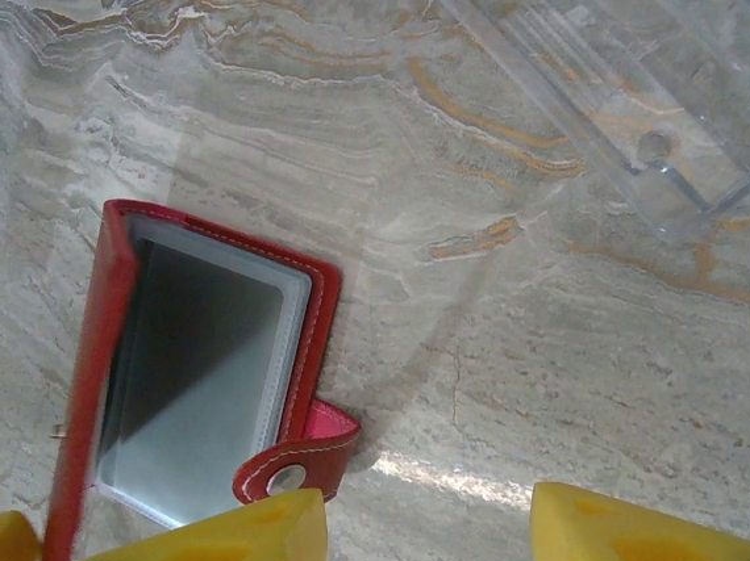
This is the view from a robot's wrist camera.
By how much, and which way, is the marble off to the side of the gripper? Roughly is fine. 25 mm to the right
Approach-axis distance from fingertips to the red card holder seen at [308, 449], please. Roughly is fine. 33 mm
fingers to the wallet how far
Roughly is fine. 105 mm
